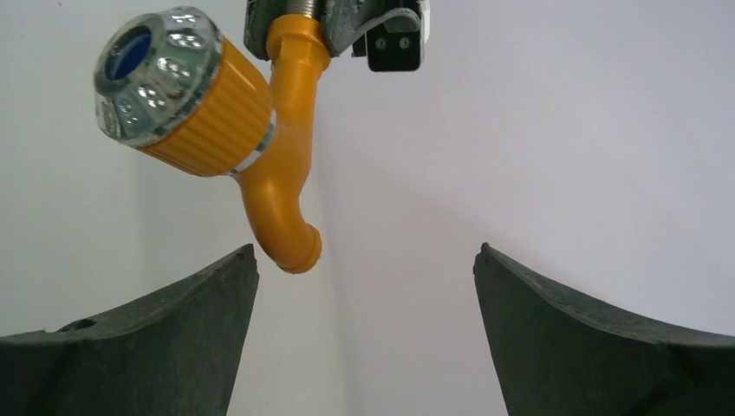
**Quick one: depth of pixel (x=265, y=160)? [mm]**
approx. 124mm

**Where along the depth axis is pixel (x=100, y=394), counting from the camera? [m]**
approx. 0.061m

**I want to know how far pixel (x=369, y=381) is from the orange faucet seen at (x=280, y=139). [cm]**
approx. 78.4cm

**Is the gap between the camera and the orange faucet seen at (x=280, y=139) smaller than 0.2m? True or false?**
true

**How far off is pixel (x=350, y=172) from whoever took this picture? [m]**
approx. 0.812m

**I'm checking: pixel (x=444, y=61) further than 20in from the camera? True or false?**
true

